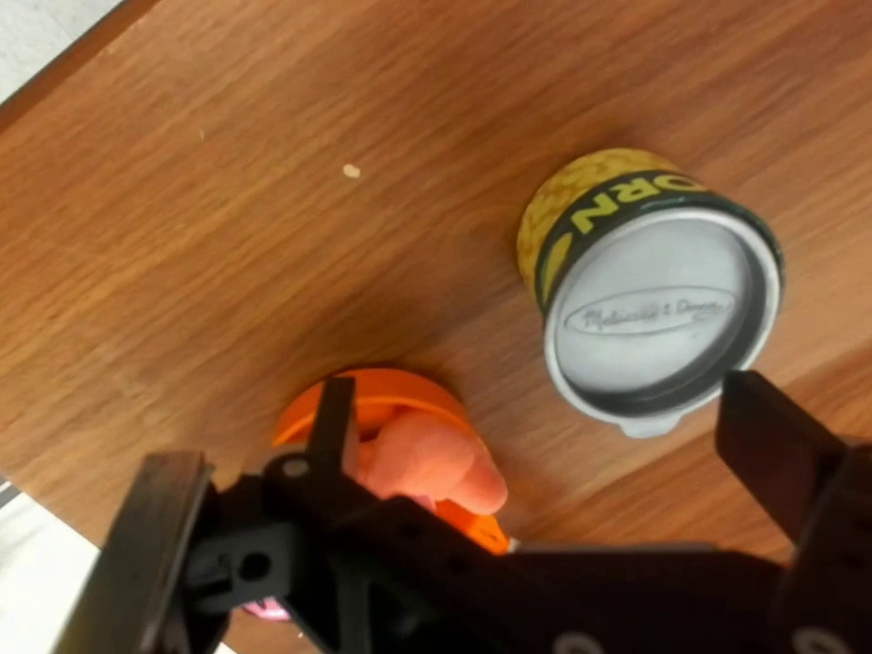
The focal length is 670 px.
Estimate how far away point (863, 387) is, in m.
0.273
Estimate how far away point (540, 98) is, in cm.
21.0
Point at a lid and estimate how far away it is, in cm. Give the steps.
Position in the image: (661, 314)
Edge pixels: (571, 400), (752, 228)
Size in the image = √((752 − 571)² + (400 − 228)²) = 250 px
Physical size ≈ 6.5 cm
Distance = focal length × physical size ÷ size in the image = 670 × 6.5 ÷ 250 = 17.4 cm
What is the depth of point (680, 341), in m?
0.191
